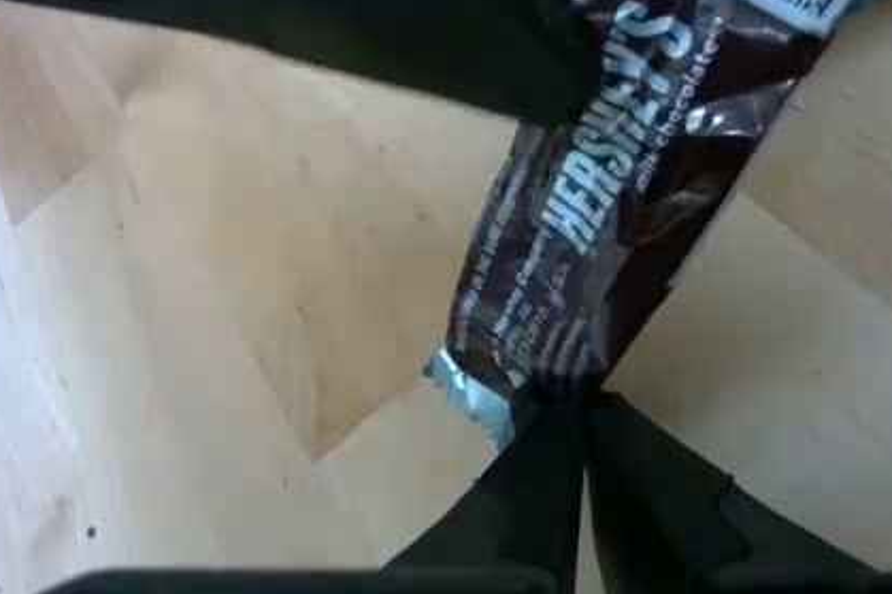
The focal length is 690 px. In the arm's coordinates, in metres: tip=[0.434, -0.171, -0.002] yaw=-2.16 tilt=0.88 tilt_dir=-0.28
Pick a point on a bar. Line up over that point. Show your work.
Bar: pixel (622, 169)
Going straight down, the gripper lands at: (584, 424)
Error right in the image ≈ 0.015 m
Error up in the image ≈ 0.021 m
Image right, in the arm's axes = (cos(yaw), sin(yaw)) = (cos(-2.16), sin(-2.16)) = (-0.556, -0.831)
Image up, in the arm's axes = (-sin(yaw), cos(yaw)) = (0.831, -0.556)
Move = error right × image right + error up × image up = 0.015 × (-0.556, -0.831) + 0.021 × (0.831, -0.556) = (0.009, -0.024) m
Target = tip + move = (0.434, -0.171) + (0.009, -0.024) = (0.443, -0.195) m
Length of the move = √(0.009² + (-0.024)²) = 0.026 m
Lined up to begin with (within 0.02 m)? 0.026 ≥ 0.02, so no
